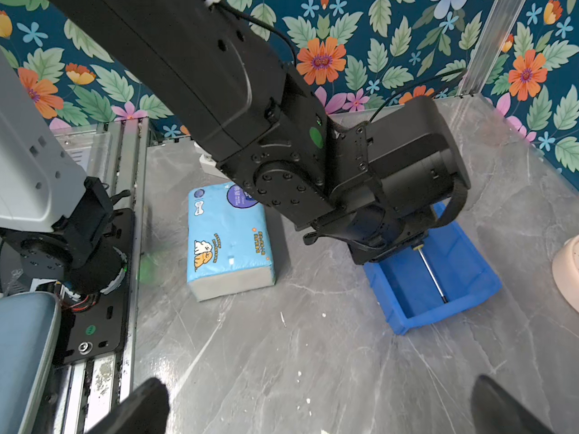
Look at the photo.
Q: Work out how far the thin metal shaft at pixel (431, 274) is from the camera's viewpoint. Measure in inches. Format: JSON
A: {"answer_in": 15.8}
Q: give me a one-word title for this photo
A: robotics
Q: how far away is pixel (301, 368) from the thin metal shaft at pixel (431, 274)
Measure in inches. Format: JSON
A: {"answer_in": 8.2}
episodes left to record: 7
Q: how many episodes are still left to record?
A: 7 episodes
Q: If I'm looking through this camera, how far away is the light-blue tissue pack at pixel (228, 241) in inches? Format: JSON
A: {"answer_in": 14.9}
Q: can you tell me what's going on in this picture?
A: a black robot arm reaches over a blue container holding a thin metal rod, with a light-blue pack nearby and a floral backdrop behind.
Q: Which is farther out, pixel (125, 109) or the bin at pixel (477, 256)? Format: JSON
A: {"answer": "pixel (125, 109)"}
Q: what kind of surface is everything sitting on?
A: it's a gray, marble-look tabletop with pale veins.
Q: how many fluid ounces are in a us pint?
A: 16 fluid ounces
